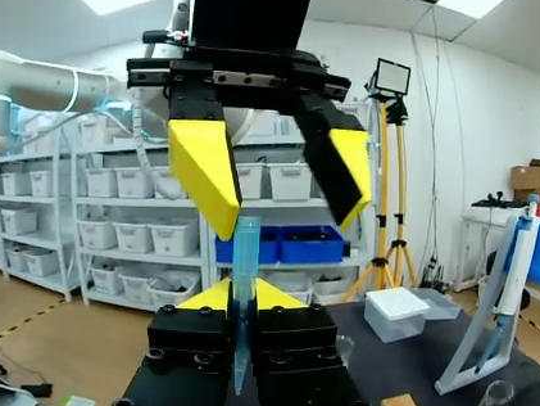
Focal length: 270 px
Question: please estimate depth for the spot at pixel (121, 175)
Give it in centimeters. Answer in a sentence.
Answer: From the viewpoint of this photo, the spot at pixel (121, 175) is 184.1cm away.

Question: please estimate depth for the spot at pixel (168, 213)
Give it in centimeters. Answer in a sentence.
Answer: From the viewpoint of this photo, the spot at pixel (168, 213) is 230.6cm away.

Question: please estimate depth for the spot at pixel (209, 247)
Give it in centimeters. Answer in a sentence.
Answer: From the viewpoint of this photo, the spot at pixel (209, 247) is 180.7cm away.

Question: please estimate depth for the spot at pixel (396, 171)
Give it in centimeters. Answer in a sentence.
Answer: From the viewpoint of this photo, the spot at pixel (396, 171) is 223.0cm away.

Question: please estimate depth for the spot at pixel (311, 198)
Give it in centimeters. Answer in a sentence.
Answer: From the viewpoint of this photo, the spot at pixel (311, 198) is 178.7cm away.

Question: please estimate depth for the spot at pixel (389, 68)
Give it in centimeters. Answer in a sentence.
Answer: From the viewpoint of this photo, the spot at pixel (389, 68) is 143.2cm away.

